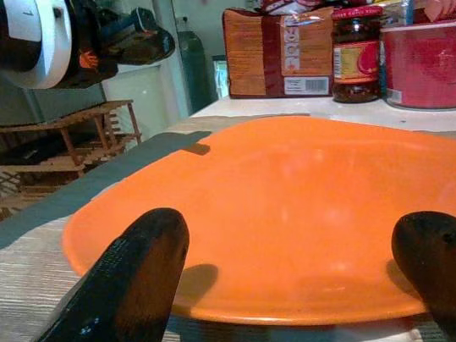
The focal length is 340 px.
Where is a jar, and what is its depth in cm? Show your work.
Location: (356, 25)
Opposite edges: (333, 54), (378, 54)
Span in the image = 378 - 333 = 45 px
Physical span ≈ 5.6 cm
Depth = focal length × physical span / span in the image = 340 × 5.6 / 45 = 42.3 cm
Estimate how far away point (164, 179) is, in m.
0.21
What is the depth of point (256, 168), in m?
0.24
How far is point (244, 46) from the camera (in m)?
0.50
